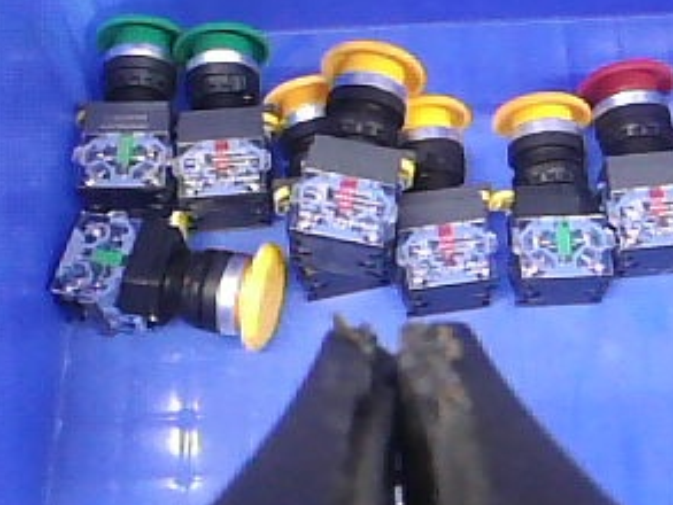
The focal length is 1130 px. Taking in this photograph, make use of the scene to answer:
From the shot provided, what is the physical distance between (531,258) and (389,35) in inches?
4.97

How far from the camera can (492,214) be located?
42.5cm

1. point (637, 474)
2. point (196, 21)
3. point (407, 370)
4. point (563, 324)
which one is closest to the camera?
point (407, 370)

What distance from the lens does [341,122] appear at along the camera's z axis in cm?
38.9

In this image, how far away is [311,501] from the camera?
8.1cm

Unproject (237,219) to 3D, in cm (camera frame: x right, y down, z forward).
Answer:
(-3.7, -1.3, 42.4)

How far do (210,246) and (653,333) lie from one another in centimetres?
16.6

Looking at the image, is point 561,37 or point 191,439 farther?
point 561,37

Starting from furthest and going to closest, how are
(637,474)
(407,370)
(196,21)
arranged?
(196,21) > (637,474) > (407,370)

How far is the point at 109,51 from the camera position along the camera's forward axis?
0.442 meters

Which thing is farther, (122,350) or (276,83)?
(276,83)

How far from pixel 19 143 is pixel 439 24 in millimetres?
185

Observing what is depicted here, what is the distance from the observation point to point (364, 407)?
0.311 ft

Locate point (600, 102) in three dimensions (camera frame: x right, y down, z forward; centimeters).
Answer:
(10.1, -5.7, 42.4)

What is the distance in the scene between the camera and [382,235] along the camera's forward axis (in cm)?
37.8

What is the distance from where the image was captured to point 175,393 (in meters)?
0.405

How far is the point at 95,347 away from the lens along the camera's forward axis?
41.3cm

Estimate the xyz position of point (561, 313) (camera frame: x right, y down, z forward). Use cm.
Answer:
(8.2, 2.2, 41.4)

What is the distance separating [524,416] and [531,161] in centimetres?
32.9

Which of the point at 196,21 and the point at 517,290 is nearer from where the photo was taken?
the point at 517,290

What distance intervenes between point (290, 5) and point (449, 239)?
127 millimetres

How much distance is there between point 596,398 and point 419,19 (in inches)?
6.80

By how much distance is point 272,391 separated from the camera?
40.5 centimetres
